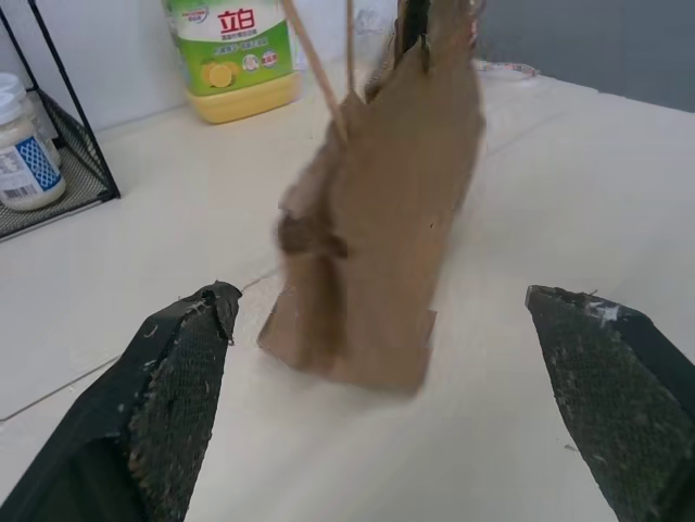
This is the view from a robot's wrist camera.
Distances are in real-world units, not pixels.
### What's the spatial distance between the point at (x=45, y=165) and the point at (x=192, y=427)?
about 0.435 m

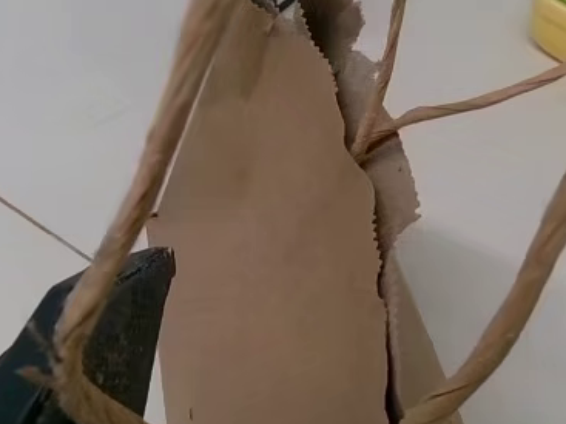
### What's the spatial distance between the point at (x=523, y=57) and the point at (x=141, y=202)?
about 0.361 m

